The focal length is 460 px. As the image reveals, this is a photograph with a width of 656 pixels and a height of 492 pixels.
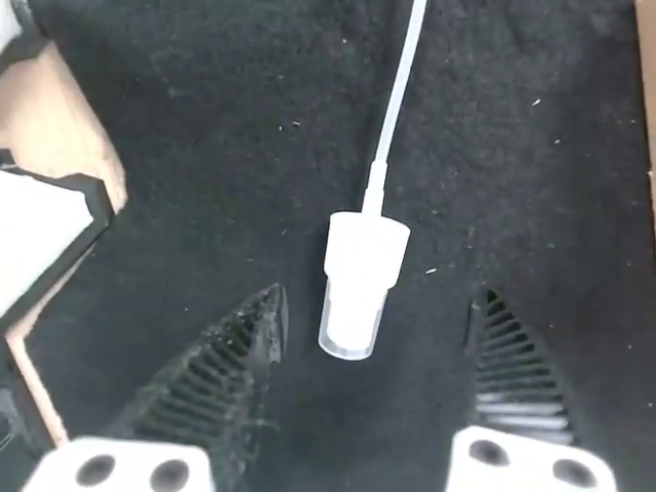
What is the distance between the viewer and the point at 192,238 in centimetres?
14.5

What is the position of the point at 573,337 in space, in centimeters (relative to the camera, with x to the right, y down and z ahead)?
(8.7, 3.3, 16.1)

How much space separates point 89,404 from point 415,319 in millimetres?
114

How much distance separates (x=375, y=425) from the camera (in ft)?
0.55

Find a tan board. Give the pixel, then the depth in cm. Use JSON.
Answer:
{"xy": [51, 134], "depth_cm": 13.5}

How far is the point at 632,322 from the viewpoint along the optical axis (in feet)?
0.53

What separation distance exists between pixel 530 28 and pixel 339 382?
0.13m

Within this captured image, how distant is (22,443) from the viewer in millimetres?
157

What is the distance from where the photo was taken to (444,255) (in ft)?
0.49

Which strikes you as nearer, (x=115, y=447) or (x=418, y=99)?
(x=115, y=447)

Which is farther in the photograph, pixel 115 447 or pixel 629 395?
pixel 629 395

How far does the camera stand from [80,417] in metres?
0.16

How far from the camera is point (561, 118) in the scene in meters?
0.14

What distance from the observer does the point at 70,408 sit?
15.8 centimetres

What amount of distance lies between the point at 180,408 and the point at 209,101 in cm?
8.6

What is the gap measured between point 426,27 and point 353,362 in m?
0.11

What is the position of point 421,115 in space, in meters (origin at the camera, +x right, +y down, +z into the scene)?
(0.030, -0.038, 0.139)
